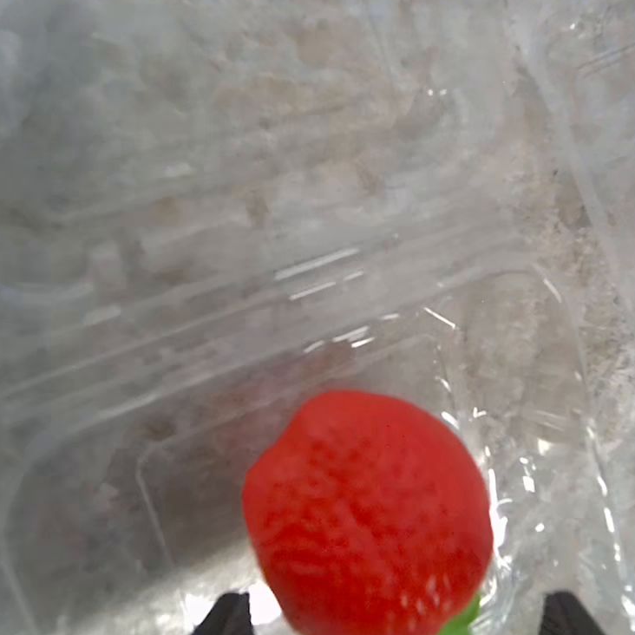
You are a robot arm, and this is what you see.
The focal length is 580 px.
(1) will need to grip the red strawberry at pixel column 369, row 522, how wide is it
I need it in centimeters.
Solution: 4.1 cm.
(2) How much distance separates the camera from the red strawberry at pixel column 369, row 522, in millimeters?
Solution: 89 mm.
